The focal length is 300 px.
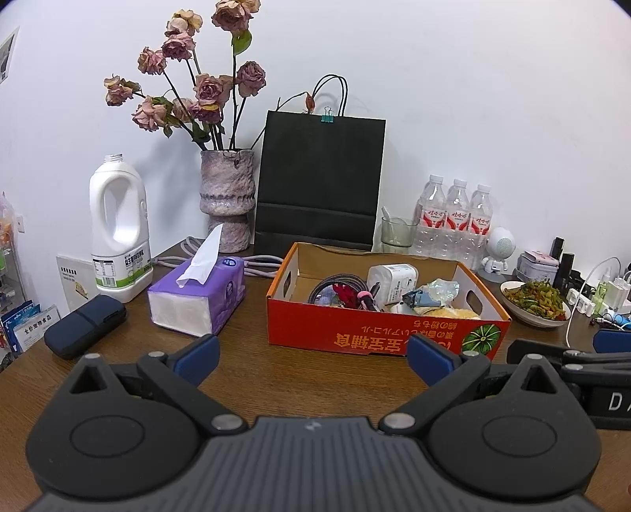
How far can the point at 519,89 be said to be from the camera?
52.9 cm

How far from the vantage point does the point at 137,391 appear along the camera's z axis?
0.079 metres

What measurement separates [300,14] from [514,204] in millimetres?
747

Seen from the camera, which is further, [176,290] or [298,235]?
[298,235]

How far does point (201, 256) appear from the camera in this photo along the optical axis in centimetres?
39.1

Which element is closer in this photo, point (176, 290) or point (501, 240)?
point (176, 290)

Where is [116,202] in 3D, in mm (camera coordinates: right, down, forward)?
(-329, -102, 401)

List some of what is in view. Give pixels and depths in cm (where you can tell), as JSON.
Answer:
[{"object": "shiny wrapper", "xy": [437, 291]}, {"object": "coiled cable", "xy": [335, 286]}, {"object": "white jug", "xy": [118, 232], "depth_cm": 41.6}, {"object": "white charger box", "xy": [392, 278], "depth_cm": 47.3}, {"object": "black paper bag", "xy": [319, 181], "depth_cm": 59.3}, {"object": "purple tissue box", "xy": [196, 297], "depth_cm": 34.7}]

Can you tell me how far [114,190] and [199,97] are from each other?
9.07 inches

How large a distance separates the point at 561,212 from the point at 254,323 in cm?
86.5

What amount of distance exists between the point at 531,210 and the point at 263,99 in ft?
2.528

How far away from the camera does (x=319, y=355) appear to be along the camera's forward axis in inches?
14.41

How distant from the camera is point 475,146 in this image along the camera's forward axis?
0.613 meters

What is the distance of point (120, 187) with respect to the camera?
389 mm

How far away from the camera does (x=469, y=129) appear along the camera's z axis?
60.1 centimetres

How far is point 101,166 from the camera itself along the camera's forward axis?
0.362m

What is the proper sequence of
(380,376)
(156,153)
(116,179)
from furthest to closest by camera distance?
1. (156,153)
2. (116,179)
3. (380,376)

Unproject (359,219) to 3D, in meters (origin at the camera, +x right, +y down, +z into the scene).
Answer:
(0.094, -0.092, 0.604)
